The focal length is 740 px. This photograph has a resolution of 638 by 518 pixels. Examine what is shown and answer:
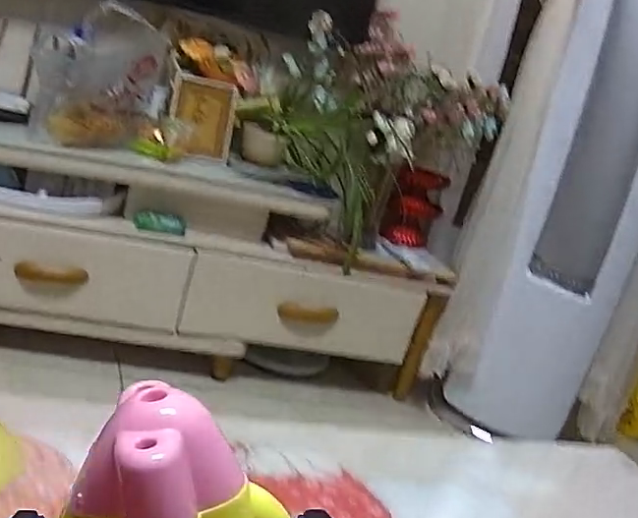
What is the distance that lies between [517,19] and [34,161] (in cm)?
119.5

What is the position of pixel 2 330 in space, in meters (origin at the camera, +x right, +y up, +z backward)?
(-0.629, -0.136, -1.378)

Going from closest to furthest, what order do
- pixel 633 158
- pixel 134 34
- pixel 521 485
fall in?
pixel 521 485 < pixel 134 34 < pixel 633 158

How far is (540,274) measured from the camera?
156.4 centimetres

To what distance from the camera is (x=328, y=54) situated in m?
1.557

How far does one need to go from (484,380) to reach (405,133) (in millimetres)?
561

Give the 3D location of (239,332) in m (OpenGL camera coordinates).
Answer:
(-0.158, -0.146, -1.463)

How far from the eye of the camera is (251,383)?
4.934 ft

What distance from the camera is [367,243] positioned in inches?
62.75

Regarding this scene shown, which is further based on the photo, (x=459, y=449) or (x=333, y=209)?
(x=333, y=209)

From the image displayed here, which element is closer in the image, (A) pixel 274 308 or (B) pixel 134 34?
(B) pixel 134 34

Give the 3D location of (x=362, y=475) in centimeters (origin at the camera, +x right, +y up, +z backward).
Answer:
(3.6, -16.1, -54.4)

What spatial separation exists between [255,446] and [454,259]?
1201 mm

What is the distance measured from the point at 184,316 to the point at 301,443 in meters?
0.888

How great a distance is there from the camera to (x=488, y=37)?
5.709ft

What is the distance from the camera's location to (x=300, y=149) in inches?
61.24

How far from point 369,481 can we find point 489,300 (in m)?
1.086

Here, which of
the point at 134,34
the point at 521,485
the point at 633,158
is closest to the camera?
the point at 521,485

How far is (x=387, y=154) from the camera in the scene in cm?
154.6

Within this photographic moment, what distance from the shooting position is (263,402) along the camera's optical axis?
4.768 ft

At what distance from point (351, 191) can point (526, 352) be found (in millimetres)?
519

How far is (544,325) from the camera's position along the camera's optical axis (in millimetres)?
1564

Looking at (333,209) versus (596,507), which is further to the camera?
(333,209)
